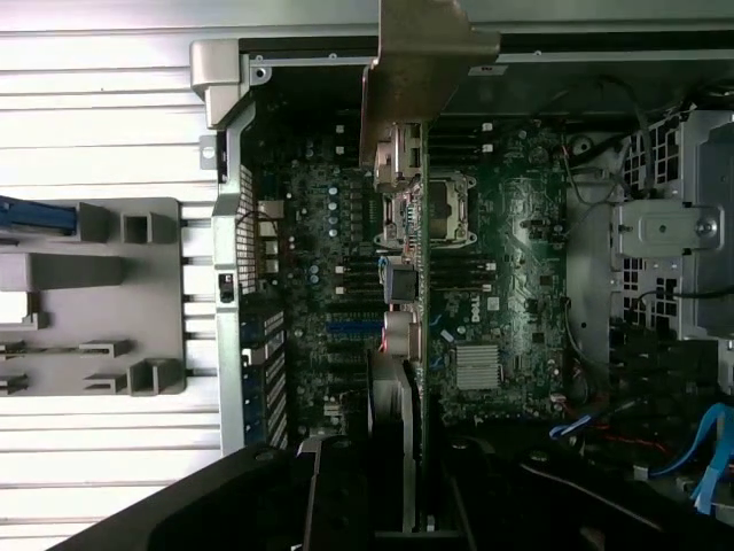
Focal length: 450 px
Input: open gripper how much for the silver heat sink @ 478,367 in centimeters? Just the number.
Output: 4.3
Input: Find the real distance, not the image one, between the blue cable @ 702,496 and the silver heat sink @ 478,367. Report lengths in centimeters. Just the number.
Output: 19.8
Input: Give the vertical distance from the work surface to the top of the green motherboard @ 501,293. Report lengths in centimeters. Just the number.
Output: 1.9
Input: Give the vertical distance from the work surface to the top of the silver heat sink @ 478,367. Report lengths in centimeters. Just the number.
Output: 1.9
